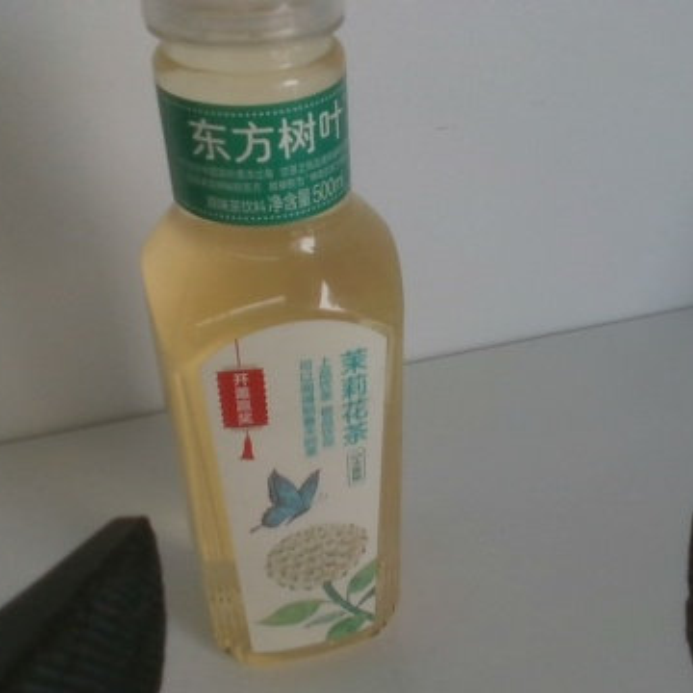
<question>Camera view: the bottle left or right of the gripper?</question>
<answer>Left, I think.</answer>
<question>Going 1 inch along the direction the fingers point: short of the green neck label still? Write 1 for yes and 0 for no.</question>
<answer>1</answer>
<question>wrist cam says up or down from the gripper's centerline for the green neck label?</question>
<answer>The gripper should go up.</answer>
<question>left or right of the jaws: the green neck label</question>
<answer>The answer is left.</answer>
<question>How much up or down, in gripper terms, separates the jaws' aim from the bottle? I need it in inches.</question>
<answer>That's 0.7 inches up, gripper frame.</answer>
